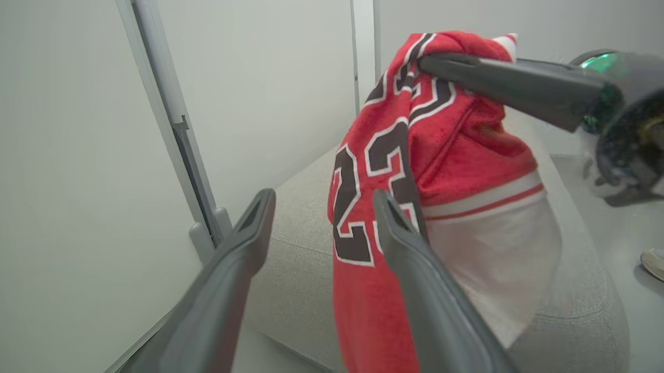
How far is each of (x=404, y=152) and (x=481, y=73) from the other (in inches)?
1.99

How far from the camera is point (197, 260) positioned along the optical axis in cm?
66.2

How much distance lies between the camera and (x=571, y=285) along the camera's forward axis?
259mm

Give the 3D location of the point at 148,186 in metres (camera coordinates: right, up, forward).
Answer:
(-0.392, -0.018, 0.531)

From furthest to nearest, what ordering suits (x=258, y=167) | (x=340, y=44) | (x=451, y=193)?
(x=340, y=44) → (x=258, y=167) → (x=451, y=193)

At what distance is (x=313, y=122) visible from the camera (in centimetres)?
108.6

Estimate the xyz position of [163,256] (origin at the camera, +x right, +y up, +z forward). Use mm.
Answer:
(-390, -180, 575)

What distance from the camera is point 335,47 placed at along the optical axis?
1162 millimetres

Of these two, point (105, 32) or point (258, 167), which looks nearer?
point (105, 32)

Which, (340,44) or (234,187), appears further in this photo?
(340,44)

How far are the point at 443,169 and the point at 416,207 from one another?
0.086 ft

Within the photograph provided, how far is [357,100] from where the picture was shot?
1.46 meters

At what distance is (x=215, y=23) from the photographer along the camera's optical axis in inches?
24.38

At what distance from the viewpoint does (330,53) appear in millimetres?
1136

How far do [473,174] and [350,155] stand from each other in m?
0.07

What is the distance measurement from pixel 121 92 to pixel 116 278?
0.37 meters

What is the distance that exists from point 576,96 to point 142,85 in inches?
25.43

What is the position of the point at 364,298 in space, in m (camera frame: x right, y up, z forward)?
(0.017, -0.063, 0.133)

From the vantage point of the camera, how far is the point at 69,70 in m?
0.39

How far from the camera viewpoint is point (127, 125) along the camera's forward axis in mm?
483

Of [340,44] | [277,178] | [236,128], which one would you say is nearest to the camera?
[236,128]

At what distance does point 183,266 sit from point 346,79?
43.52 inches

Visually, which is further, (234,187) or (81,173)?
(234,187)
